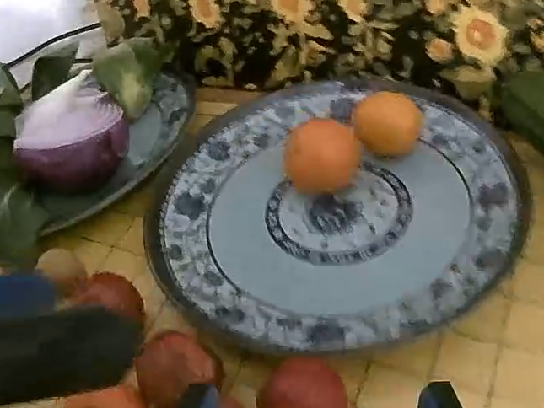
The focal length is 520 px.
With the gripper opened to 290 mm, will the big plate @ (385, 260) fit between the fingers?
yes

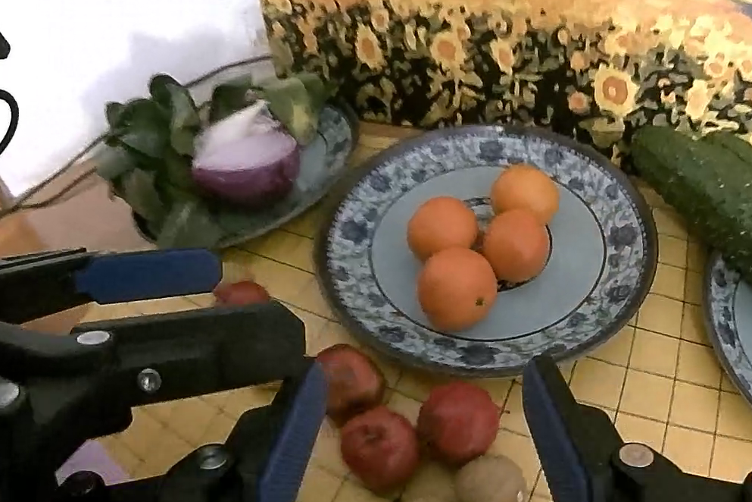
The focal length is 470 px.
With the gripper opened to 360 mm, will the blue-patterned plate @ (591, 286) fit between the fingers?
yes

